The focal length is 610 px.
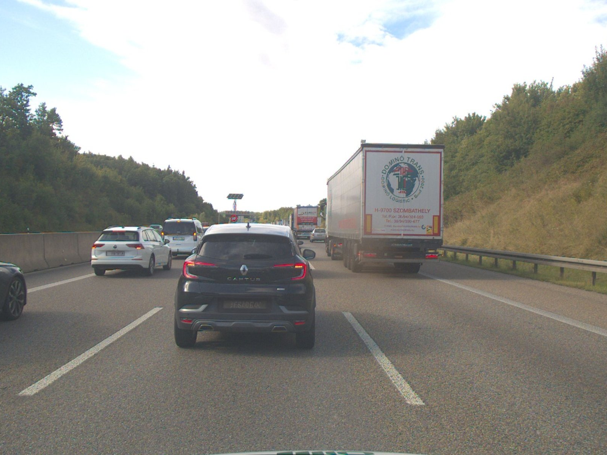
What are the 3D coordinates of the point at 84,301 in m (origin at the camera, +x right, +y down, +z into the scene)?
(-4.55, 1.45, 12.62)

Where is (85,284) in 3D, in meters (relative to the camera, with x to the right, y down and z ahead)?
(-5.68, 1.42, 15.84)

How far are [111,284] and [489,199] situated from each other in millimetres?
36835

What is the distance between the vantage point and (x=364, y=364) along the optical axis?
700 cm

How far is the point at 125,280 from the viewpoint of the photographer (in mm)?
17417

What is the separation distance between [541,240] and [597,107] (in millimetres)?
21171

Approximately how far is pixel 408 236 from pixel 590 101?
133 ft

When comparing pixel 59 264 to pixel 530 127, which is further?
pixel 530 127

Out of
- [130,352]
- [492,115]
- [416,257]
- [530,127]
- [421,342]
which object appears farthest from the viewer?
[492,115]

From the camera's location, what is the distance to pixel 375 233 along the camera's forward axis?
18800mm

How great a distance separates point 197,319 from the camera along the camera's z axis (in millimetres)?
7235

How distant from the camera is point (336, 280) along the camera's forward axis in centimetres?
1831

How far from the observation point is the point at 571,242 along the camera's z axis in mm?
26303

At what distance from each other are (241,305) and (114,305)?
5549mm

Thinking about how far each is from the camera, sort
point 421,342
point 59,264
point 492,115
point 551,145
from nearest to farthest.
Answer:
point 421,342 < point 59,264 < point 551,145 < point 492,115

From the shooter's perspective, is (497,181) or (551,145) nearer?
(551,145)

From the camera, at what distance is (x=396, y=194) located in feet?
61.7

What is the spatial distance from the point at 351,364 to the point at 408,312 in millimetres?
4657

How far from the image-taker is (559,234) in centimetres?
2937

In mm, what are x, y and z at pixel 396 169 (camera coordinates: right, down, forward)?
(2842, -1690, 18780)

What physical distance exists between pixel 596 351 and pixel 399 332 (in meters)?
2.65

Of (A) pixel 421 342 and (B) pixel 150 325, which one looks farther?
(B) pixel 150 325

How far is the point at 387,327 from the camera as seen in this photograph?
9643mm
